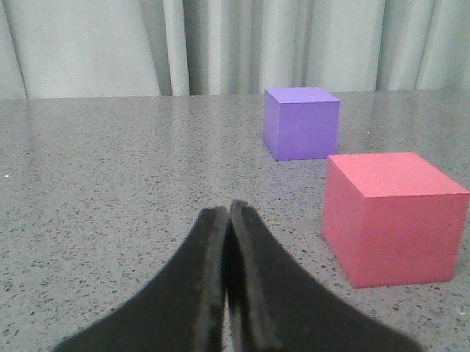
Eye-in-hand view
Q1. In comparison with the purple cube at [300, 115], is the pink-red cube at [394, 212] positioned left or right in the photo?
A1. right

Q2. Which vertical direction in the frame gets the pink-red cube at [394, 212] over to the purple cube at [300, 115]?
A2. up

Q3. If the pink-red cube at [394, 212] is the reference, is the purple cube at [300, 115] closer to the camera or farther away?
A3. farther

